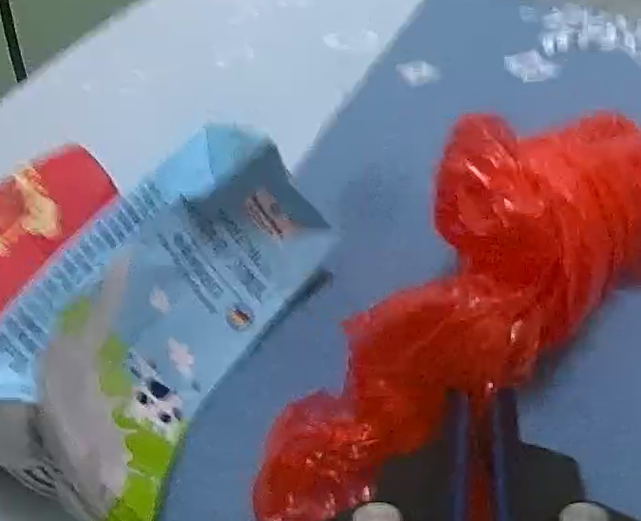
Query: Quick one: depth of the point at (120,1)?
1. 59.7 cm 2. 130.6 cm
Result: 2.
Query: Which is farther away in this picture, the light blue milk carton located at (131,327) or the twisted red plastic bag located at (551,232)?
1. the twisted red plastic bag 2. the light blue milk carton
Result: 2.
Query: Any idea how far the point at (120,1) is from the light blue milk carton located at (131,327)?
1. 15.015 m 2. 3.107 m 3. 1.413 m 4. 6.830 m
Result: 3.
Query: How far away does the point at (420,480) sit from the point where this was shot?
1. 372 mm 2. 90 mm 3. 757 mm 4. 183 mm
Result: 2.
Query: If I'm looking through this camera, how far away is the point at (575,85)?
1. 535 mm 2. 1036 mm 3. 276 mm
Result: 3.
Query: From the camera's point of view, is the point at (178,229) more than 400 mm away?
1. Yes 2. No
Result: 2.
